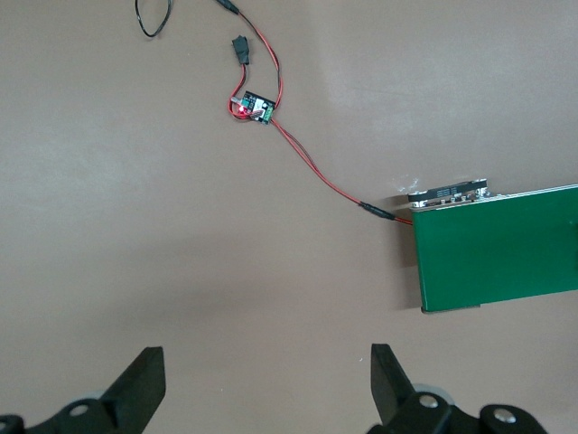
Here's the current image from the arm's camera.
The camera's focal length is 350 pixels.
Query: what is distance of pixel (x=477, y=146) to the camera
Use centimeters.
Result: 53.6
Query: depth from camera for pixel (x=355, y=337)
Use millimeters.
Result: 591
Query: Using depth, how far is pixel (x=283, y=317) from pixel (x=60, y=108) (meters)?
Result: 0.487
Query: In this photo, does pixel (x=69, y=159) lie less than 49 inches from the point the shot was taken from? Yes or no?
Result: Yes.
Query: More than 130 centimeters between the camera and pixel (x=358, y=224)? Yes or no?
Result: No.
